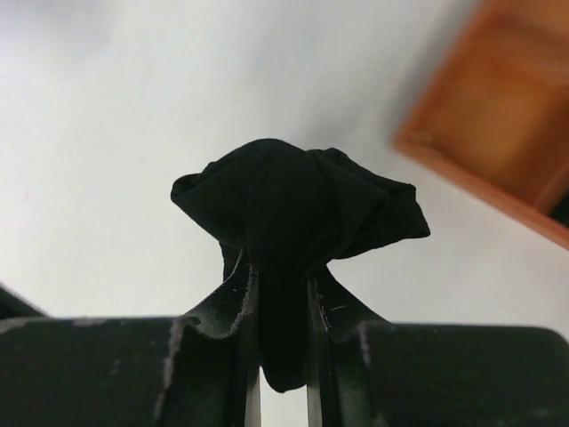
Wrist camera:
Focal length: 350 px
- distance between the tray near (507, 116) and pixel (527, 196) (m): 0.055
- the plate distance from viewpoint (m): No plate visible.
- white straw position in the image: Not in frame.
